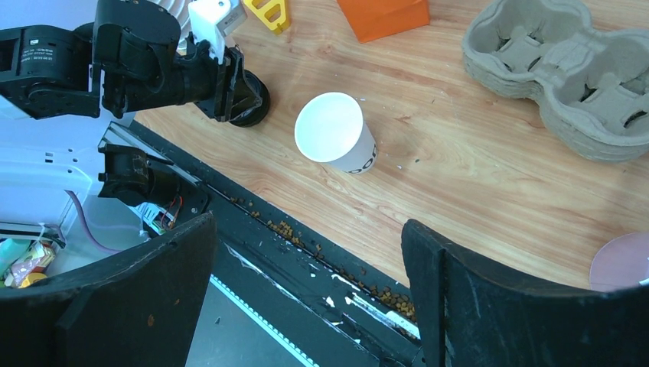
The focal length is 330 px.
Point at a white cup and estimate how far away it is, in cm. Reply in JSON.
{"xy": [334, 139], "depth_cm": 38.6}
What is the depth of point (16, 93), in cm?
30.2
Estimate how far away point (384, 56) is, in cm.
50.8
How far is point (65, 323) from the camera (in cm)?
6.2
